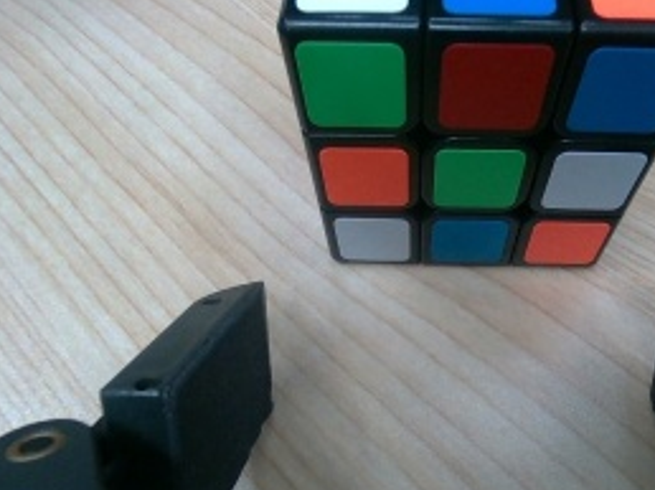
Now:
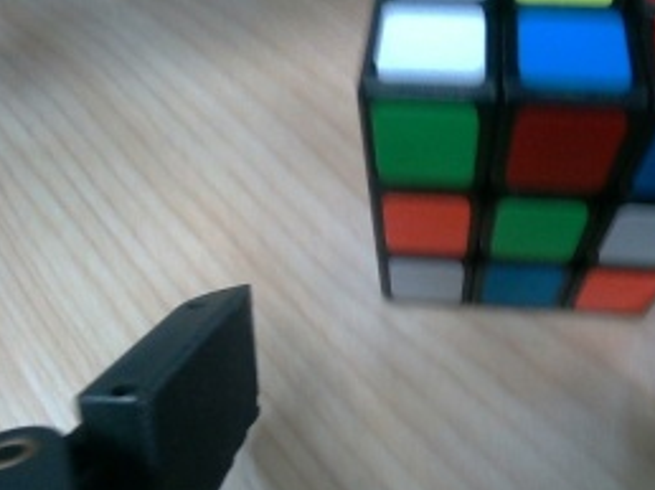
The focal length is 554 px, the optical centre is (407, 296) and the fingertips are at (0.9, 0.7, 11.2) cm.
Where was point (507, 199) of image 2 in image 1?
[444, 145]
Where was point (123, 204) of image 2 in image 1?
[61, 175]
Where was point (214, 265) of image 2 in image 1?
[159, 233]
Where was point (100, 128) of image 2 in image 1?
[36, 99]
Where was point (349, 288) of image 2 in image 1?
[297, 251]
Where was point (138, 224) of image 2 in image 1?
[78, 195]
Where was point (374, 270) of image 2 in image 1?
[320, 230]
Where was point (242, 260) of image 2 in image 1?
[188, 227]
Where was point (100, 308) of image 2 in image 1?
[41, 282]
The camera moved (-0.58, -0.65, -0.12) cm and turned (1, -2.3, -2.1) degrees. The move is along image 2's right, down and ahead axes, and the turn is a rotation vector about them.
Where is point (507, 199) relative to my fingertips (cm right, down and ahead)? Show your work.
Match in image 1: (444, 145)
Lens distortion: small
Corrected for the turn = (444, 145) rotated by (-1, 2.3, 2.1) degrees = (472, 157)
Shift in y = 157 - 199 = -42 px
Pixels from centre = 157 - 296 = -139 px
Depth = (focal length * move down - pixels from centre * move ahead) / shift = (554 * (-0.65) - (-139) * (-0.12)) / (-42) = (-360.1 - 16.68) / (-42) = -376.78 / (-42) = 9.0 cm
Right of the camera = (x - centre x) * depth / focal length = (507 - 407) * 9.0 / 554 = 1.6 cm
Down from the camera = (y - centre y) * depth / focal length = (199 - 296) * 9.0 / 554 = -1.6 cm
From the fingertips = (right, down, depth) - fingertips = (1.6, -1.6, 9.0) - (0.9, 0.7, 11.2) = (0.7, -2.3, -2.2) cm
Between the fingers? no
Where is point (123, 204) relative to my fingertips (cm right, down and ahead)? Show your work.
Match in image 1: (61, 175)
Lens distortion: small
Corrected for the turn = (61, 175) rotated by (-1, 2.3, 2.1) degrees = (97, 176)
Shift in y = 176 - 204 = -28 px
Pixels from centre = 176 - 296 = -120 px
Depth = (focal length * move down - pixels from centre * move ahead) / shift = (554 * (-0.65) - (-120) * (-0.12)) / (-28) = (-360.1 - 14.4) / (-28) = -374.5 / (-28) = 13.4 cm
Right of the camera = (x - centre x) * depth / focal length = (123 - 407) * 13.4 / 554 = -6.9 cm
Down from the camera = (y - centre y) * depth / focal length = (204 - 296) * 13.4 / 554 = -2.2 cm
From the fingertips = (right, down, depth) - fingertips = (-6.9, -2.2, 13.4) - (0.9, 0.7, 11.2) = (-7.8, -2.9, 2.2) cm
Between the fingers? no
